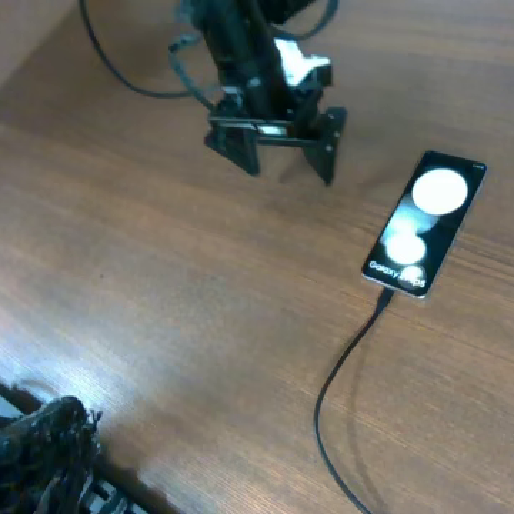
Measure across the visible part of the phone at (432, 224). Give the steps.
Real span ≈ 6.7 cm
Endpoints: (397, 207), (454, 235)
Apparent span = sqrt((454 - 397)^2 + (235 - 207)^2) = 64 px
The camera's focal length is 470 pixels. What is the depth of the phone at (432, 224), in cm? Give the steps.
Distance = focal length * real span / apparent span = 470 * 6.7 / 64 = 49.2 cm
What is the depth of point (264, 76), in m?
0.394
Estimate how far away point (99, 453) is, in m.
0.458
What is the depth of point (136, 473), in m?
0.439
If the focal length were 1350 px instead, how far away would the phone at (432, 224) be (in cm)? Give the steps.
Distance = focal length * real span / apparent span = 1350 * 6.7 / 64 = 141.3 cm
